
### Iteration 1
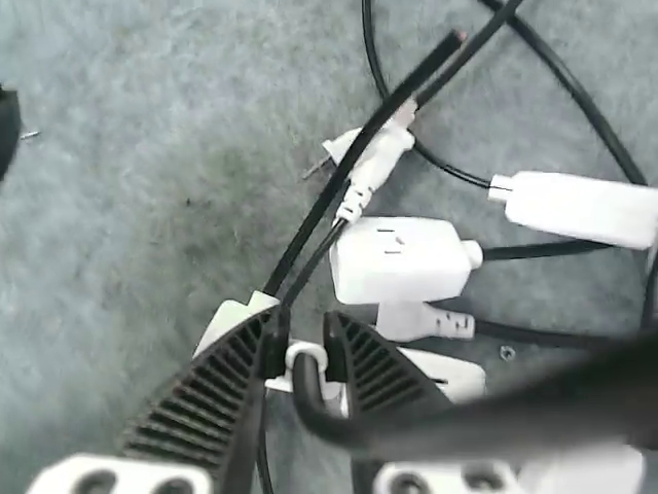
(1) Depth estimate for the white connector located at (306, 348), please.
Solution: That's 11.7 cm.

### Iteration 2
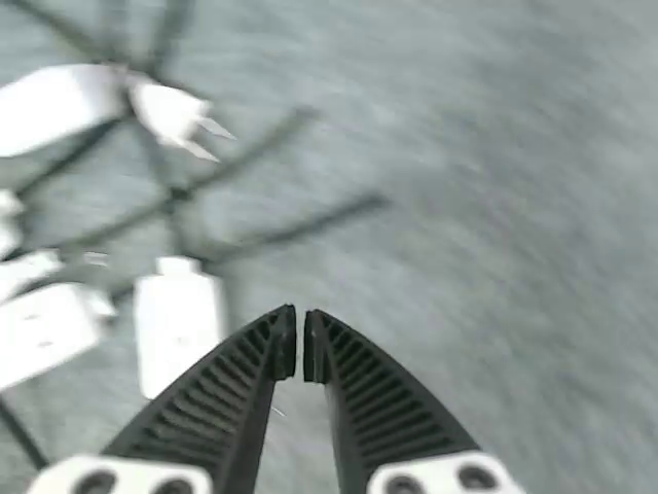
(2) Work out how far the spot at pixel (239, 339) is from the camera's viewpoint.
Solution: The depth is 11.2 cm.

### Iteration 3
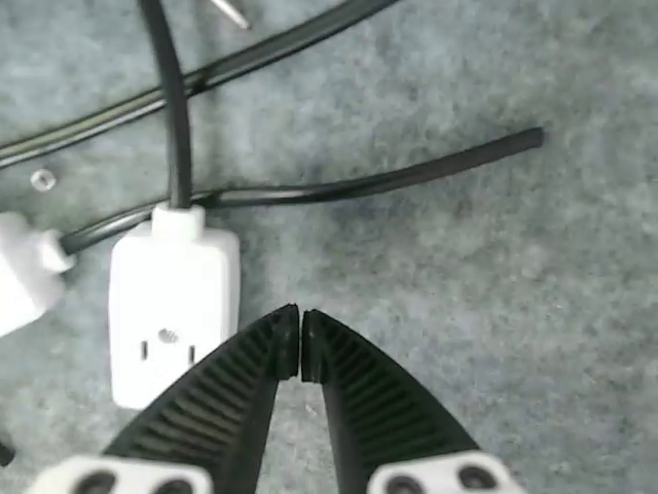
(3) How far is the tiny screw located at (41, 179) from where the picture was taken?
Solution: 13.1 cm, roughly.
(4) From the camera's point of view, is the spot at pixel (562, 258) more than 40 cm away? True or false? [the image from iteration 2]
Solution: False.
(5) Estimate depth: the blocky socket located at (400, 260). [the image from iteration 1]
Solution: It's 17.3 cm away.
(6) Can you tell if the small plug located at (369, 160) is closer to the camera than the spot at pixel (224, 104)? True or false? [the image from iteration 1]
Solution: True.
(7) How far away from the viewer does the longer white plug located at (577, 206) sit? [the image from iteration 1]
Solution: 17.1 cm, roughly.
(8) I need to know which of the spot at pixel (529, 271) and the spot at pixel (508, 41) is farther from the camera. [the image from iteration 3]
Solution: The spot at pixel (529, 271) lies farther out.
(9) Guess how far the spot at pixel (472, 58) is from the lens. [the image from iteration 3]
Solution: I'd estimate 12.0 cm.
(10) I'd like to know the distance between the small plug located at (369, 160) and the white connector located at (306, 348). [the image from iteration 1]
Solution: Best guess: 9.4 cm.
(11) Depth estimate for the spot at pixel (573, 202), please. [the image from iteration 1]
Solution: Its depth is about 17.2 cm.
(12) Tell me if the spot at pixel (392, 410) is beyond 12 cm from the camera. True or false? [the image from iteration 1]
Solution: False.
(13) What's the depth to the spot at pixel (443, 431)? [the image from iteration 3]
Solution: Around 8.6 cm.
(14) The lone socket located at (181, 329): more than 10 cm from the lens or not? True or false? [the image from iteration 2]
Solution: True.
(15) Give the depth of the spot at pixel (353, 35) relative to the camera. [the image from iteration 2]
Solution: The camera is 21.0 cm from the spot at pixel (353, 35).
